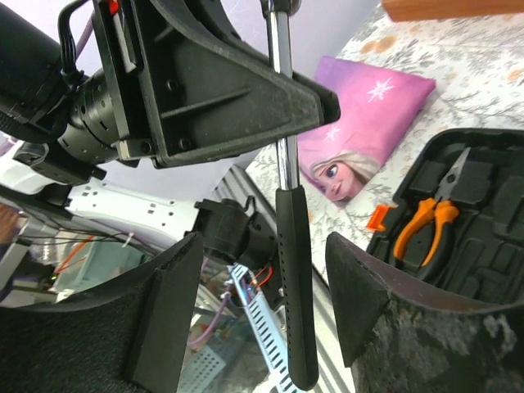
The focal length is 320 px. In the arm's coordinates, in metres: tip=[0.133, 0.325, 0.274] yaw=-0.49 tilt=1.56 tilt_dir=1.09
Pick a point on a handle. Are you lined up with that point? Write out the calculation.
Handle: at (291, 206)
Spot straight below the gripper: (279, 248)
Error right in the picture ≈ 0.017 m
Error up in the picture ≈ 0.011 m
Picture right, in the arm's axes = (cos(yaw), sin(yaw)) = (cos(-0.49), sin(-0.49)) = (0.882, -0.471)
Picture up, in the arm's axes = (-sin(yaw), cos(yaw)) = (0.471, 0.882)
Move = error right · picture right + error up · picture up = 0.017 · (0.882, -0.471) + 0.011 · (0.471, 0.882) = (0.020, 0.002) m
Goal = tip + move = (0.133, 0.325) + (0.020, 0.002) = (0.153, 0.327) m
Distance to move = √(0.020² + 0.002²) = 0.02010 m
Lined up (within 0.02 m)? 0.02010 ≥ 0.02, so no
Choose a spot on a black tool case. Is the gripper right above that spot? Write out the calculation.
Black tool case: at (483, 270)
Spot straight below the gripper: (279, 248)
Error right in the picture ≈ 0.040 m
Error up in the picture ≈ 0.057 m (measured in the arm's xy plane; from this camera angle, the point appears below the landing spot)
Picture right, in the arm's axes = (cos(yaw), sin(yaw)) = (cos(-0.49), sin(-0.49)) = (0.882, -0.471)
Picture up, in the arm's axes = (-sin(yaw), cos(yaw)) = (0.471, 0.882)
Move = error right · picture right + error up · picture up = 0.040 · (0.882, -0.471) + 0.057 · (0.471, 0.882) = (0.062, 0.031) m
Goal = tip + move = (0.133, 0.325) + (0.062, 0.031) = (0.195, 0.356) m
Distance to move = √(0.062² + 0.031²) = 0.069 m
Lined up (within 0.02 m)? 0.069 ≥ 0.02, so no
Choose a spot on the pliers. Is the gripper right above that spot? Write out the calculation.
Pliers: at (437, 208)
Spot straight below the gripper: (279, 248)
Error right in the picture ≈ 0.026 m
Error up in the picture ≈ 0.133 m
Picture right, in the arm's axes = (cos(yaw), sin(yaw)) = (cos(-0.49), sin(-0.49)) = (0.882, -0.471)
Picture up, in the arm's axes = (-sin(yaw), cos(yaw)) = (0.471, 0.882)
Move = error right · picture right + error up · picture up = 0.026 · (0.882, -0.471) + 0.133 · (0.471, 0.882) = (0.086, 0.105) m
Goal = tip + move = (0.133, 0.325) + (0.086, 0.105) = (0.219, 0.430) m
Distance to move = √(0.086² + 0.105²) = 0.136 m
Lined up (within 0.02 m)? 0.136 ≥ 0.02, so no
